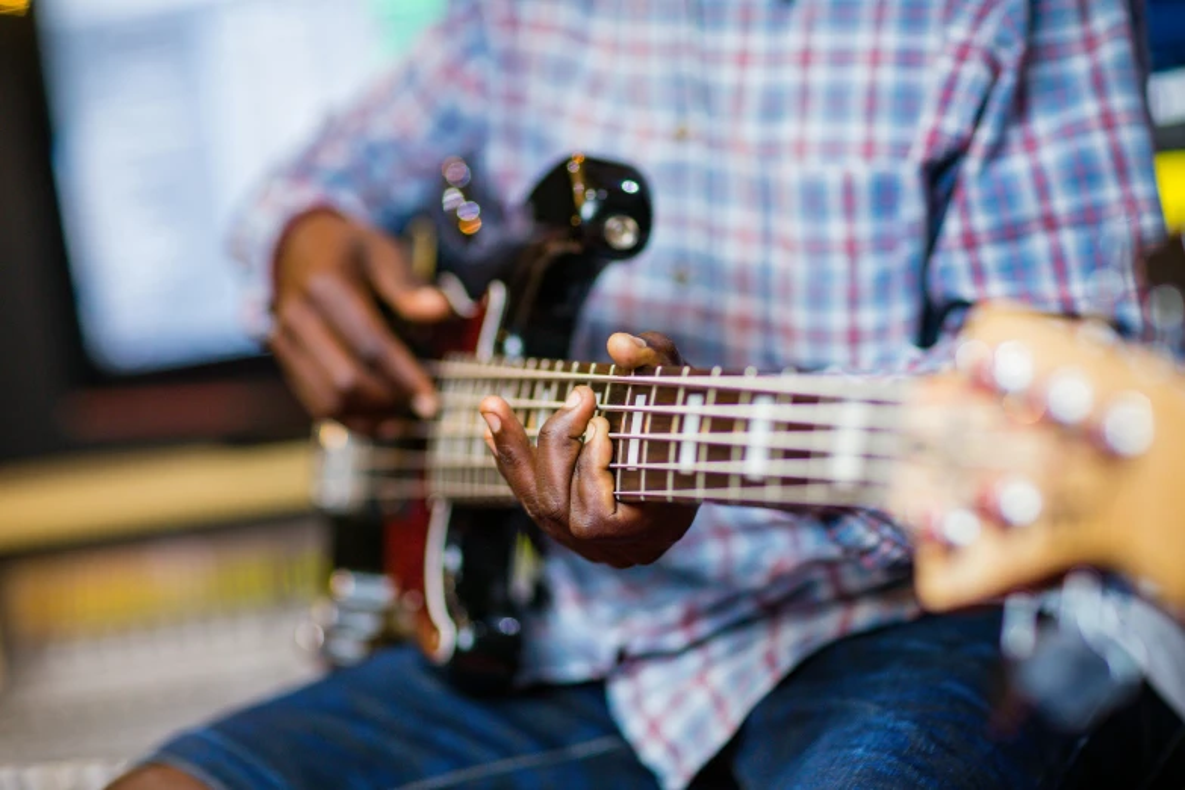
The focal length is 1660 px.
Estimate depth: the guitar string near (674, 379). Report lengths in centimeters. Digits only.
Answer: 80.2
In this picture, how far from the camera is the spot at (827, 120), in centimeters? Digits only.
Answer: 101.0
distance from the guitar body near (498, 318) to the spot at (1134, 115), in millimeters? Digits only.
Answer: 401
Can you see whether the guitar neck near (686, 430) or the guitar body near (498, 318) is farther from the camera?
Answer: guitar body
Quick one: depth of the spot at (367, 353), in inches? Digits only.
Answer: 44.6
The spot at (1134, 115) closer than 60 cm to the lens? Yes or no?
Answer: No
